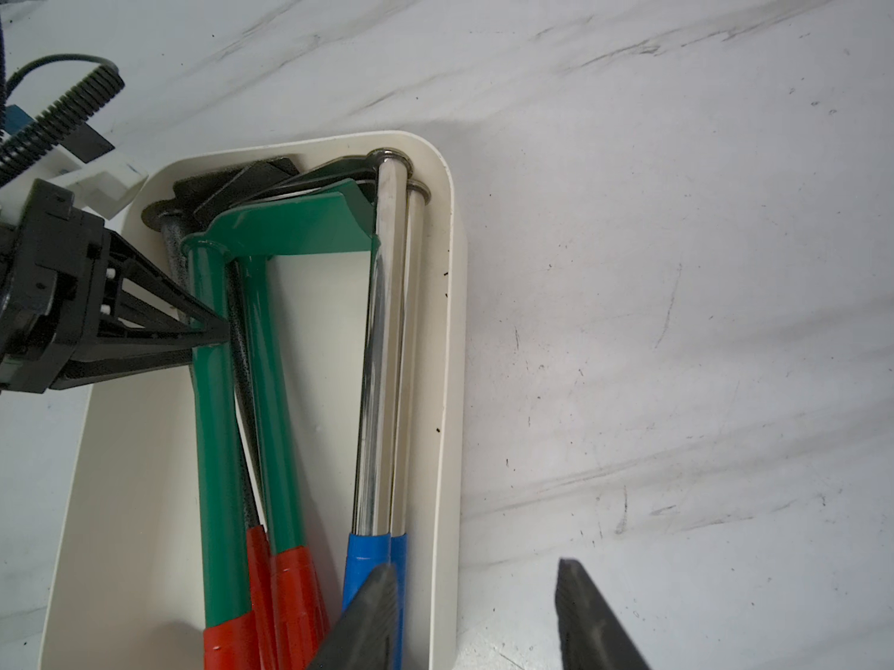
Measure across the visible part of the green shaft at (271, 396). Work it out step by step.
Actual size ≈ 21.8 cm
Edges: (258, 256), (287, 549)
Size in pixels = sqrt((287 - 258)^2 + (549 - 256)^2) = 294 px
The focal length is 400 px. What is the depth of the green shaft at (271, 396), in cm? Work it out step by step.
Depth = focal length * actual size / size in pixels = 400 * 21.8 / 294 = 29.7 cm
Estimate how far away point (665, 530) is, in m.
0.267
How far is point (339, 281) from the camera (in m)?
0.340
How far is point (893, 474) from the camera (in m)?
0.252
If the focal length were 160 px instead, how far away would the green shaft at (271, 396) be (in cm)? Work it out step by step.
Depth = focal length * actual size / size in pixels = 160 * 21.8 / 294 = 11.9 cm
